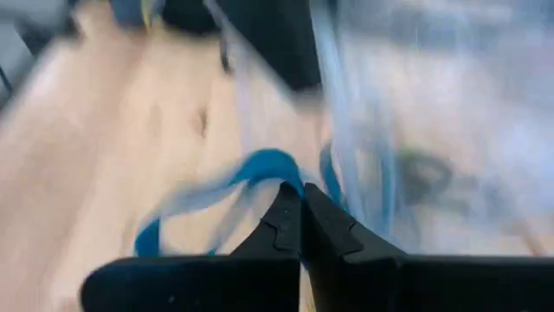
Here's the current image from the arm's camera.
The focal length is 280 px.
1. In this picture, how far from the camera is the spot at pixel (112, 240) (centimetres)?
The spot at pixel (112, 240) sits about 22.1 centimetres away.
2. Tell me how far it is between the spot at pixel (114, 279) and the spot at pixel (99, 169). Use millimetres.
About 258 millimetres.
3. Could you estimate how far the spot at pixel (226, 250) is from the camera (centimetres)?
Approximately 23.3 centimetres.
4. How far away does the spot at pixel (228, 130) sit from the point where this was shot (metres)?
About 0.301 metres.
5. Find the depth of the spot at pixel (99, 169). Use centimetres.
About 25.2 centimetres from the camera.
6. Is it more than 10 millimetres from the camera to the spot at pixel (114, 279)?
yes
